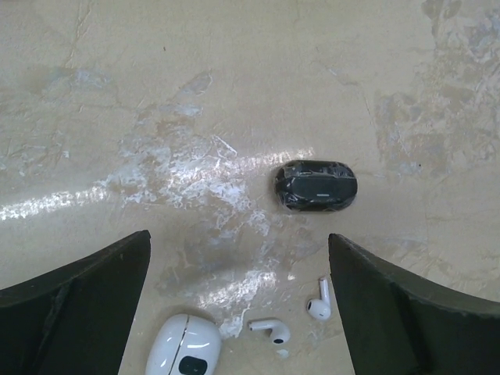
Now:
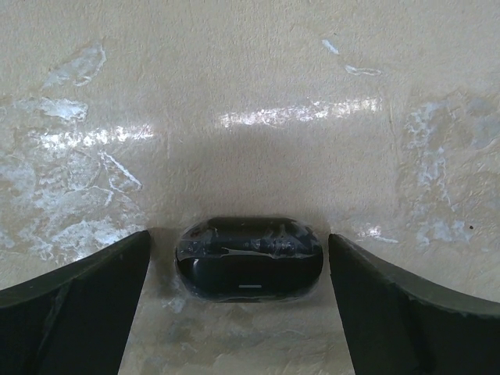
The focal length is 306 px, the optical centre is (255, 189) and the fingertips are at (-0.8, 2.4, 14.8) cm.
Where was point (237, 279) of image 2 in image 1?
[315, 190]
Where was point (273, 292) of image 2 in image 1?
[334, 199]
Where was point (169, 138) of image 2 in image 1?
[252, 124]
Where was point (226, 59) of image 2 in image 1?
[279, 80]
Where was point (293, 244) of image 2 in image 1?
[344, 170]
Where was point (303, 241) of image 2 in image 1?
[348, 170]
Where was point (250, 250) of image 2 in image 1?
[323, 173]
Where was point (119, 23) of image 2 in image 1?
[219, 62]
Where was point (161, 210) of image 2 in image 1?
[250, 168]
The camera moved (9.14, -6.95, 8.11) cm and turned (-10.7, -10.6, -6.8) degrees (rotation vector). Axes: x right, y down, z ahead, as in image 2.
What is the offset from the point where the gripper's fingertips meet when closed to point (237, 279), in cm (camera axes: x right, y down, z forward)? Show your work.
In image 1: (315, 190)
Lens distortion: small
Corrected for the turn = (315, 190) rotated by (10.7, 10.6, 6.8) degrees = (381, 142)
Disparity in x = 381 − 237 = 144 px
Pixels from centre = 381 − 255 = 126 px
Depth = (focal length × move right − pixels from centre × move ahead) ÷ disparity = (306 × 9.14 − 126 × 8.11) ÷ 144 = (2796.84 − 1021.86) ÷ 144 = 1774.98 ÷ 144 = 12.3 cm
Right of the camera = (x − centre x) × depth ÷ focal length = (237 − 255) × 12.3 ÷ 306 = -0.7 cm
Down from the camera = (y − centre y) × depth ÷ focal length = (279 − 189) × 12.3 ÷ 306 = 3.6 cm
Offset = (right, down, depth) − fingertips = (-0.7, 3.6, 12.3) − (-0.8, 2.4, 14.8) = (0.1, 1.2, -2.5) cm
Between the fingers? maybe
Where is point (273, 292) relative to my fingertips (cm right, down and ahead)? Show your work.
In image 1: (334, 199)
Lens distortion: small
Corrected for the turn = (334, 199) rotated by (10.7, 10.6, 6.8) degrees = (401, 154)
Disparity in y = 154 − 292 = -138 px
Pixels from centre = 154 − 189 = -35 px
Depth = (focal length × move down − pixels from centre × move ahead) ÷ disparity = (306 × (-6.95) − (-35) × 8.11) ÷ (-138) = (-2126.7 − (-283.85)) ÷ (-138) = -1842.85 ÷ (-138) = 13.4 cm
Right of the camera = (x − centre x) × depth ÷ focal length = (273 − 255) × 13.4 ÷ 306 = 0.8 cm
Down from the camera = (y − centre y) × depth ÷ focal length = (292 − 189) × 13.4 ÷ 306 = 4.5 cm
Offset = (right, down, depth) − fingertips = (0.8, 4.5, 13.4) − (-0.8, 2.4, 14.8) = (1.6, 2.1, -1.4) cm
Between the fingers? maybe
